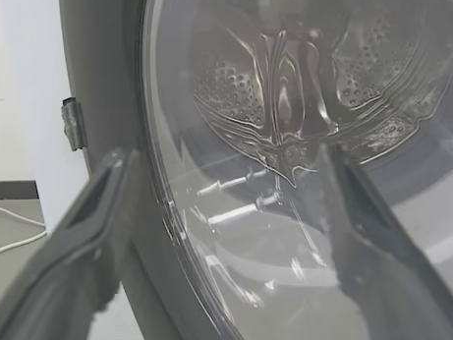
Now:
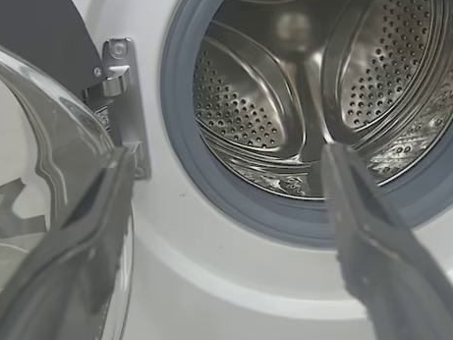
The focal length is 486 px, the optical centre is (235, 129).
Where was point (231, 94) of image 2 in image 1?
[228, 70]
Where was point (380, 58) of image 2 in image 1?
[378, 37]
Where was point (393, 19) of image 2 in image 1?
[390, 1]
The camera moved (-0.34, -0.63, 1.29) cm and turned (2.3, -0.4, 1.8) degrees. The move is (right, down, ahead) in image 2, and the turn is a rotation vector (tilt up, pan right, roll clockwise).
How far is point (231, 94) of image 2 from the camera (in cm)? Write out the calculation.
In image 1: (228, 70)
Lens distortion: small
Corrected for the turn = (228, 70) rotated by (-2.3, 0.4, -1.8) degrees = (230, 90)
Parallax in y = 90 - 94 = -4 px, too small to triangulate
Depth ~ 84.9 cm
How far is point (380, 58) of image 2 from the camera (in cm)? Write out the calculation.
In image 1: (378, 37)
Lens distortion: small
Corrected for the turn = (378, 37) rotated by (-2.3, 0.4, -1.8) degrees = (378, 52)
Parallax in y = 52 - 58 = -6 px, too small to triangulate
Depth ~ 83.8 cm
